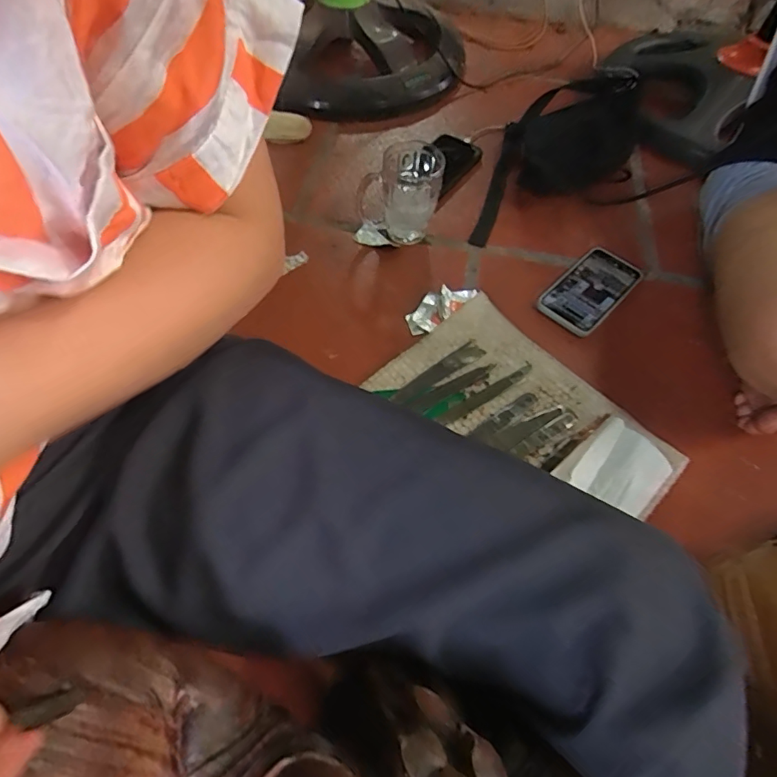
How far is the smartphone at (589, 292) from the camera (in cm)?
66.1
